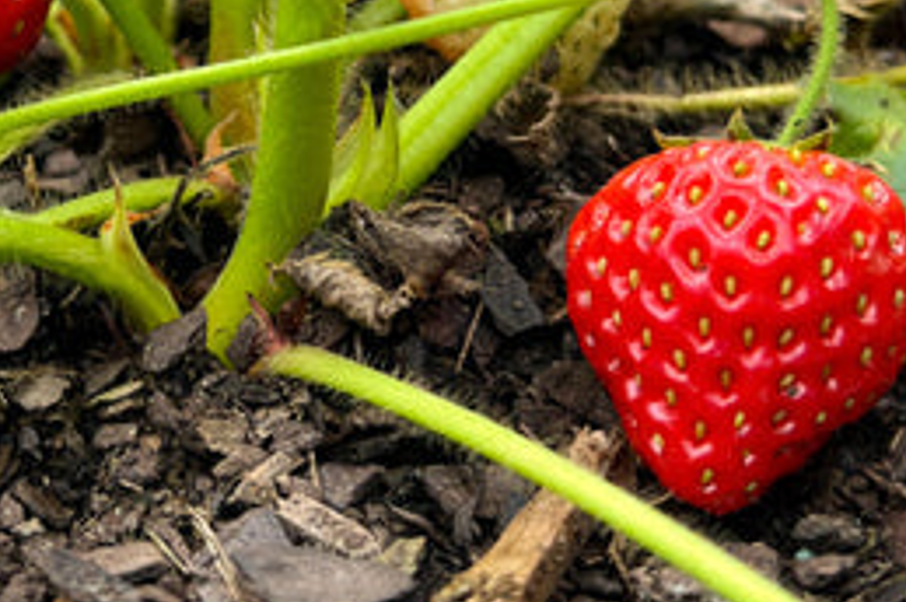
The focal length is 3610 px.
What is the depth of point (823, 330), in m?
0.349
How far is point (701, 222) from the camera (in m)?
0.350
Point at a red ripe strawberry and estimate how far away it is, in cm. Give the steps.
Location: (743, 306)
Edge pixels: (652, 467), (827, 152)
Size in pixels = sqrt((827 - 652)**2 + (467 - 152)**2) = 360 px
Physical size ~ 3.5 cm
Depth = focal length * physical size / size in pixels = 3610 * 3.5 / 360 = 35.1 cm
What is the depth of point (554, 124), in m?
0.418
